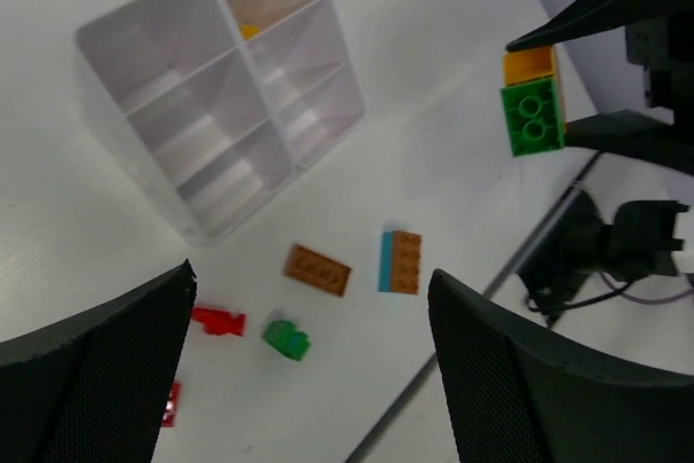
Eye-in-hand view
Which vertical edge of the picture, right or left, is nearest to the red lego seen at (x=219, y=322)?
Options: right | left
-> left
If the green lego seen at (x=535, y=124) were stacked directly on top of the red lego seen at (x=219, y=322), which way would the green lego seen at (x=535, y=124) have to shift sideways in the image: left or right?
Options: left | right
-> left
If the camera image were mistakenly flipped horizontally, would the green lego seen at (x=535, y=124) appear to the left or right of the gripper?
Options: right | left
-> left
